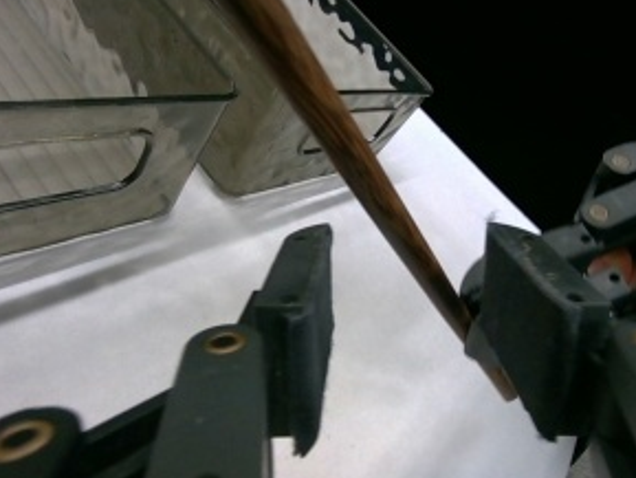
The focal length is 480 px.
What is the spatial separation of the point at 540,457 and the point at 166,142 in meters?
0.258

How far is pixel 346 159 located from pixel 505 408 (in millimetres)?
258

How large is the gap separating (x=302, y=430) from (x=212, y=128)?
0.491 ft

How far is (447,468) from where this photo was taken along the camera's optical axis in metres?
0.228

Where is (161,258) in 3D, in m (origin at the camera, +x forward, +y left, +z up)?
(0.223, 0.069, -0.009)

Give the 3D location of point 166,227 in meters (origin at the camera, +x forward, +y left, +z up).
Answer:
(0.236, 0.071, 0.005)

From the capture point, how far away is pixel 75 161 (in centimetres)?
23.0

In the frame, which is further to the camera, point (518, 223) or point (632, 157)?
point (518, 223)

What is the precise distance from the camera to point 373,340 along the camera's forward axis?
10.15 inches

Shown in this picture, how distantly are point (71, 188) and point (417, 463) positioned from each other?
19.9 cm

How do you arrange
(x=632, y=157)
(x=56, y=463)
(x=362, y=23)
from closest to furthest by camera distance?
1. (x=56, y=463)
2. (x=632, y=157)
3. (x=362, y=23)

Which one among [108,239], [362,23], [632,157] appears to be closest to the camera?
[632,157]

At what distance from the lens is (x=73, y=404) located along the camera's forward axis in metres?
0.170

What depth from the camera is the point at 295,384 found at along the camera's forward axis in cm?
7.5

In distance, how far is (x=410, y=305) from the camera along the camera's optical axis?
11.50 inches

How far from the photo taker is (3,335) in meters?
0.173

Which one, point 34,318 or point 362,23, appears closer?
point 34,318

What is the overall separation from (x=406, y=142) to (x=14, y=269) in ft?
1.070

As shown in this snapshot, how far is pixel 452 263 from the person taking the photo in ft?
1.129

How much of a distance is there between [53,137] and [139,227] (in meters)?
0.081

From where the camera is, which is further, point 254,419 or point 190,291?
point 190,291

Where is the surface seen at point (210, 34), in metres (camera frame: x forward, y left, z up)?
(0.235, 0.051, 0.099)

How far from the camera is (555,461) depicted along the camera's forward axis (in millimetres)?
268
